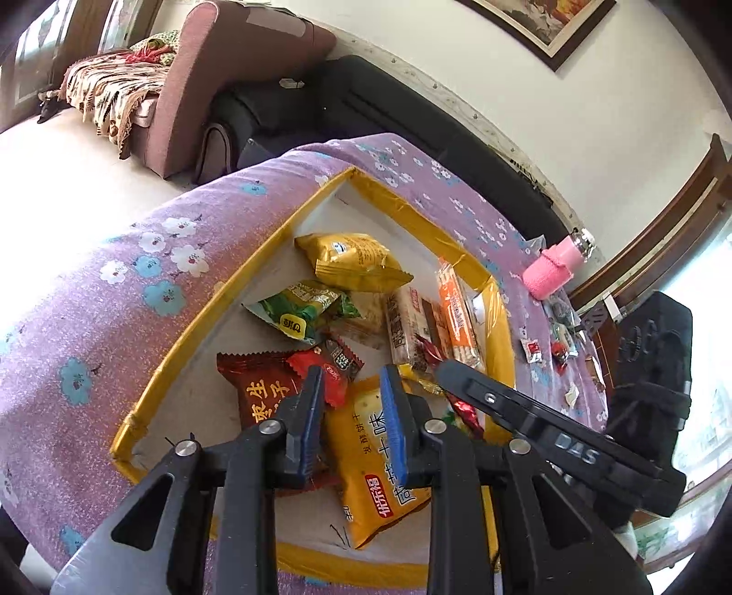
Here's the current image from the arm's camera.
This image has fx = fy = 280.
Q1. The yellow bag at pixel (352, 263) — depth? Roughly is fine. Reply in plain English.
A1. The yellow bag at pixel (352, 263) appears at a camera distance of 17 cm.

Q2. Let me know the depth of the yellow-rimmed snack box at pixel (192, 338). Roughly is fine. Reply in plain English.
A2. In this image, the depth of the yellow-rimmed snack box at pixel (192, 338) is roughly 11 cm.

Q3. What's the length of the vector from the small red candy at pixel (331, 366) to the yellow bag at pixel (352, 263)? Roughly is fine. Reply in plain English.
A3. The small red candy at pixel (331, 366) and the yellow bag at pixel (352, 263) are 6 cm apart.

